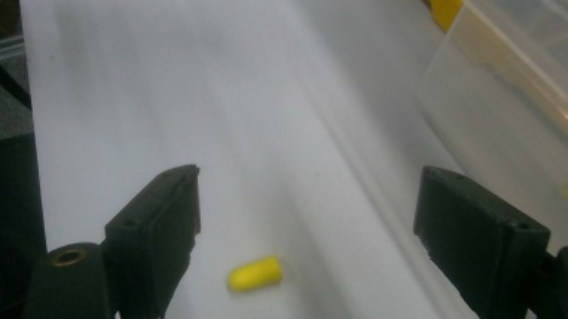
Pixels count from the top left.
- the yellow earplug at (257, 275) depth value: 146mm
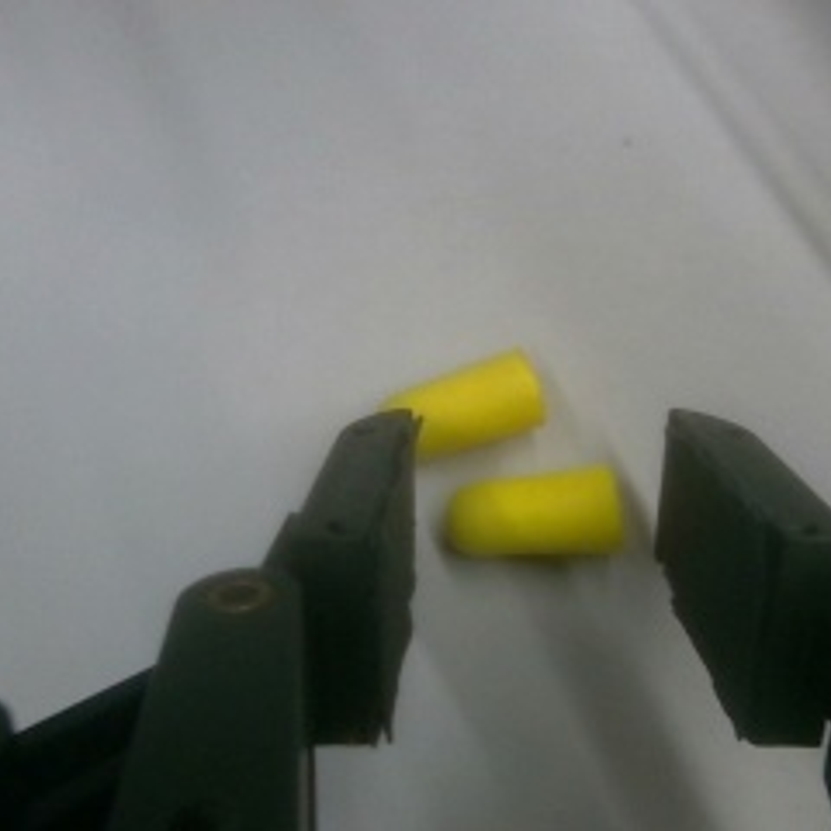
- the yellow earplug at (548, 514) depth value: 109mm
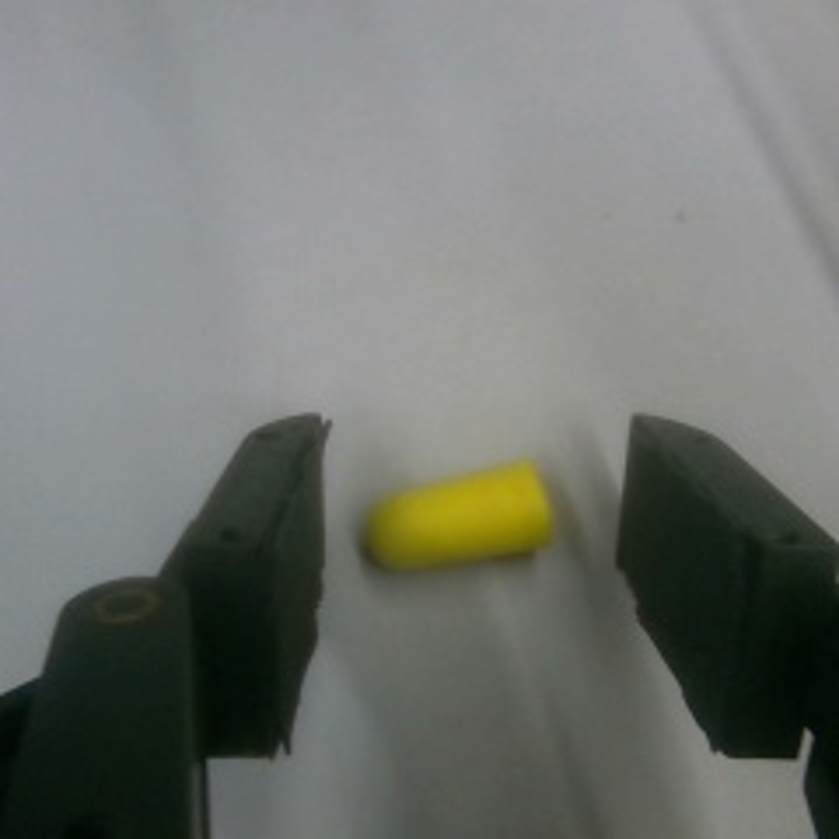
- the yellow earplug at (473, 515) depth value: 101mm
